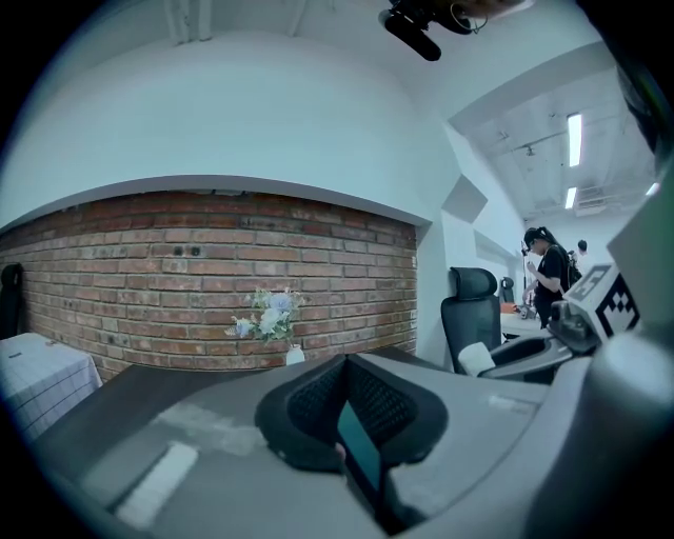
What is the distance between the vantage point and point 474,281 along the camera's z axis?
0.624m

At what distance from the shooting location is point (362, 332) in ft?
2.291

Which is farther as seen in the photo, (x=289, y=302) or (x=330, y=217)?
(x=330, y=217)

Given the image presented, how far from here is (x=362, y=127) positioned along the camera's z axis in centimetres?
61.5

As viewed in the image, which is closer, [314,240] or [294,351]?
[294,351]

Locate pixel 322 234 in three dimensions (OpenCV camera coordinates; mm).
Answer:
(-69, -160, 653)

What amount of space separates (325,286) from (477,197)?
100.3cm

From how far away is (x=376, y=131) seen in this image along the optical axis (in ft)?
2.132

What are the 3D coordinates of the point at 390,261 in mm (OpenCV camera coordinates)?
(261, -54, 790)

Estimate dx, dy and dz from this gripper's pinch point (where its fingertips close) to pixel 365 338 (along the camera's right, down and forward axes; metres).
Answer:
(0.117, 0.257, 0.593)

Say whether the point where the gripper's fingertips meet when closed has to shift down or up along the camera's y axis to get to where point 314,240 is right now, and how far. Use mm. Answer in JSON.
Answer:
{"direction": "up", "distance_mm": 183}

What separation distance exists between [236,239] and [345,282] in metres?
0.468

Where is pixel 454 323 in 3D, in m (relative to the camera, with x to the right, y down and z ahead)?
(0.485, 0.218, 0.565)

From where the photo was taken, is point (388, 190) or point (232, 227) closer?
point (232, 227)

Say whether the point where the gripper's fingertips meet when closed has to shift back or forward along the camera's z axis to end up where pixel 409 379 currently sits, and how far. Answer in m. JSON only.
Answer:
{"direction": "back", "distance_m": 0.041}

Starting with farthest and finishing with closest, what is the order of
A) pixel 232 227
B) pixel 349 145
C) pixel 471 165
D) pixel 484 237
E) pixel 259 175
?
pixel 484 237
pixel 471 165
pixel 349 145
pixel 232 227
pixel 259 175

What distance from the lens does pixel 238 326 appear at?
1.221ft

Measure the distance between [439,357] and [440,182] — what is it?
3.041ft

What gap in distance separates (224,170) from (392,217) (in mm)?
725

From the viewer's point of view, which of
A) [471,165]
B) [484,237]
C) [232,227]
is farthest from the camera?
[484,237]

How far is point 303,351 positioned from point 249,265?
1.280 ft

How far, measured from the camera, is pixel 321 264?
0.643m

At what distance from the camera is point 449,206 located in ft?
2.387

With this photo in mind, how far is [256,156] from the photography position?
0.423 m

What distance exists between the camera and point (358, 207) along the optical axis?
0.660 m

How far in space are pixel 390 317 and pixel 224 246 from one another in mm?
792

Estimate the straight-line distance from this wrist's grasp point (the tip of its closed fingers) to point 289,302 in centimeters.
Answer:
36.0
